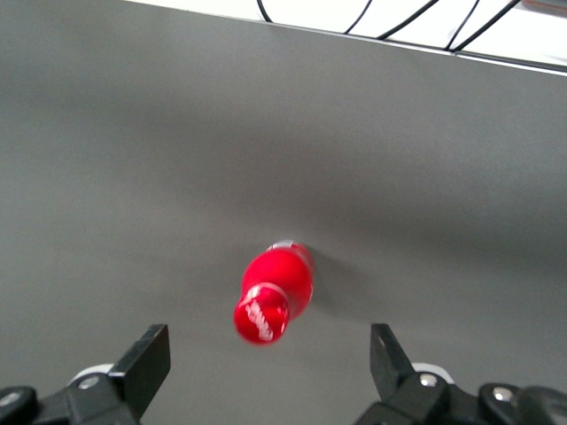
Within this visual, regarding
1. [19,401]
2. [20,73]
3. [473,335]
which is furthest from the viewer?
[20,73]

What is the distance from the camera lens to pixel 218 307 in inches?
14.40

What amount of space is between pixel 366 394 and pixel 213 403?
0.164 meters

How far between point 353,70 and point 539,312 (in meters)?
0.319

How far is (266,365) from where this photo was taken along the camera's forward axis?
36.3 centimetres

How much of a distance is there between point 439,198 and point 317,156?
136mm

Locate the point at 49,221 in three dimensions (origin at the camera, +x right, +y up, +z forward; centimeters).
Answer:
(-26.4, -1.0, 37.5)

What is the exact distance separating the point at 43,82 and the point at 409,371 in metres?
0.456

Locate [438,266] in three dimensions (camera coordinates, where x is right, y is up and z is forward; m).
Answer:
(0.159, -0.057, 0.357)

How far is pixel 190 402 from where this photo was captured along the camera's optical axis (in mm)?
366

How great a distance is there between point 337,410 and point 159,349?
0.294 meters

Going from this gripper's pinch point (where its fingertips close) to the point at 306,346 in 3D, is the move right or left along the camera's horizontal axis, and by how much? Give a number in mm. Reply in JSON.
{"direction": "right", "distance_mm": 30}

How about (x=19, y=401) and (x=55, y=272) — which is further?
(x=55, y=272)

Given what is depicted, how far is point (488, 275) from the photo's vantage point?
0.355 meters

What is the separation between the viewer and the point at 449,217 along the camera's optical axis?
0.357 metres

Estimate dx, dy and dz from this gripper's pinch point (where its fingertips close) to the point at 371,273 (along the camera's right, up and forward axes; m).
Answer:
(0.098, -0.010, 0.205)

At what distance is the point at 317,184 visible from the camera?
0.363 meters

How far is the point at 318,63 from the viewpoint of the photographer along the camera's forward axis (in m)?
0.363

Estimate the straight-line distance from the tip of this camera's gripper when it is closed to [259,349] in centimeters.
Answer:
22.9

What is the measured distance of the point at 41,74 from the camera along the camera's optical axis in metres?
0.377

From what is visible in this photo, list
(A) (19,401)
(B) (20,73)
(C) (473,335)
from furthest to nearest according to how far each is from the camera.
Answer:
(B) (20,73) > (C) (473,335) > (A) (19,401)

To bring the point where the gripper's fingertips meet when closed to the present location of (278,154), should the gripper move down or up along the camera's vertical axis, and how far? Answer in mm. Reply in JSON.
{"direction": "up", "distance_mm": 116}

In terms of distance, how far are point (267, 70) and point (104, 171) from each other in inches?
8.24

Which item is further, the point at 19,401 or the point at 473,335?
the point at 473,335

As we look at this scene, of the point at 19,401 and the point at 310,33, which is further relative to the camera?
the point at 310,33

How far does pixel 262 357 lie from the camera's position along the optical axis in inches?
14.31

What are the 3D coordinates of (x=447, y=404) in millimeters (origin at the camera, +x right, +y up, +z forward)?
(42, -50, 88)
